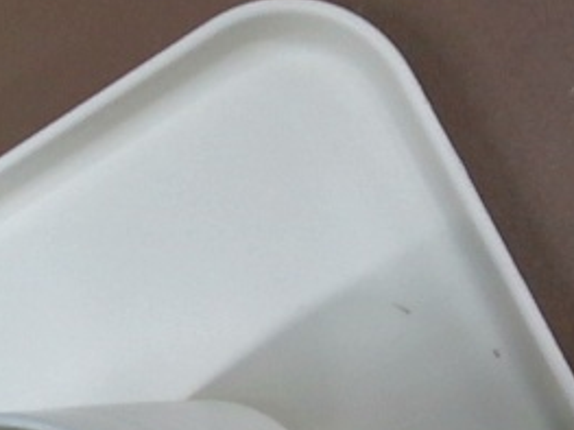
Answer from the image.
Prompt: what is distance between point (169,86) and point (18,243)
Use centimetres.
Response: 5.7 centimetres

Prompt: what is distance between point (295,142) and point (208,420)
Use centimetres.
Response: 6.7 centimetres

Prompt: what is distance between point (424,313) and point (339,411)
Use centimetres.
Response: 3.0 centimetres

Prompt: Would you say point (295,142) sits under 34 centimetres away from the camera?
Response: Yes

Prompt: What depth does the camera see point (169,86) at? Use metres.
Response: 0.203 metres

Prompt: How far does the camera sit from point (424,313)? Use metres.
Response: 0.185 metres

